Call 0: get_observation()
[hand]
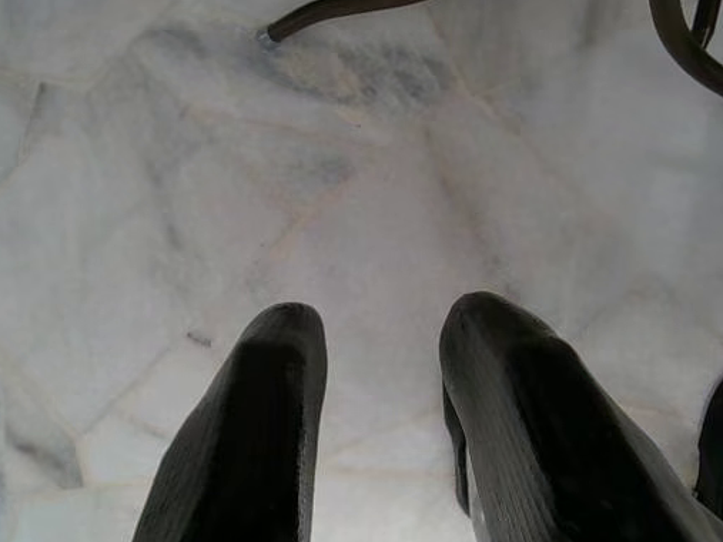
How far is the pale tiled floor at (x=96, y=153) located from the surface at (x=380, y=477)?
51.5 centimetres.
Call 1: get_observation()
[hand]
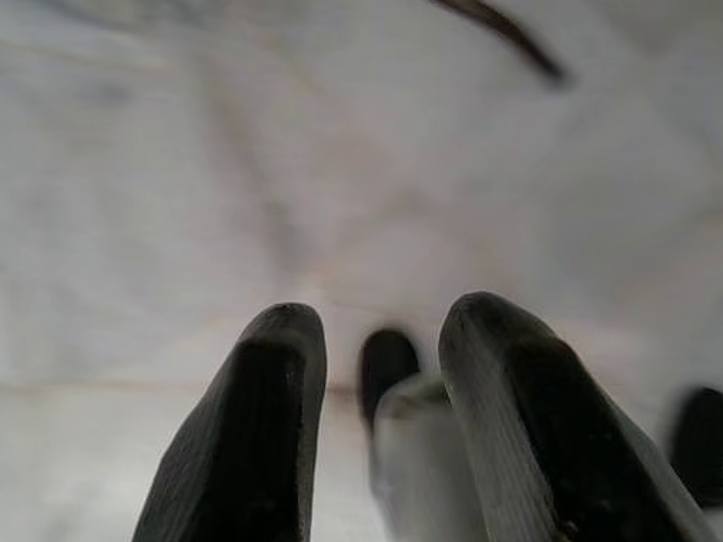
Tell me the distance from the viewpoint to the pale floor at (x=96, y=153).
80.1 centimetres.
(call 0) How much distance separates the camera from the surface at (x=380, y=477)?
64.7 centimetres.
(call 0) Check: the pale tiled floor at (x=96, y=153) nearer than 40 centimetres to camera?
No.
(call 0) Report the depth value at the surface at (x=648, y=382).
64.5 centimetres.
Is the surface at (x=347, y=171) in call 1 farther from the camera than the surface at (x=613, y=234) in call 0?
Yes.
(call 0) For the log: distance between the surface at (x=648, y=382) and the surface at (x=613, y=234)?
16.6 centimetres.
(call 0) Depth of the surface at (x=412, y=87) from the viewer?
68.6 centimetres.
